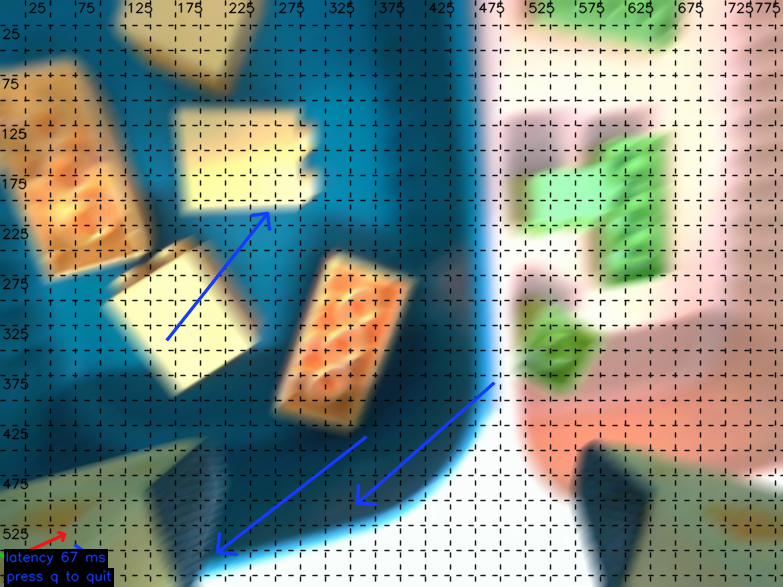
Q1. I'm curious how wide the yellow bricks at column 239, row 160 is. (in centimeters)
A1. Looks like 3.8 cm.

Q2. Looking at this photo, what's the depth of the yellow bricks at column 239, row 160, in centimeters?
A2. Approximately 15.2 cm.

